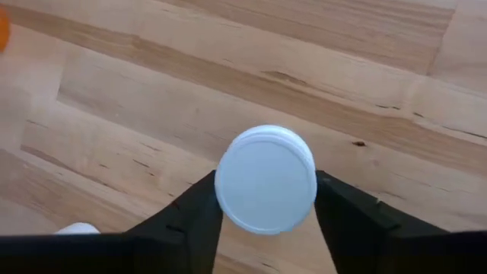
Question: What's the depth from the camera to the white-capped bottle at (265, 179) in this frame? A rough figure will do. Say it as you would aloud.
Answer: three inches

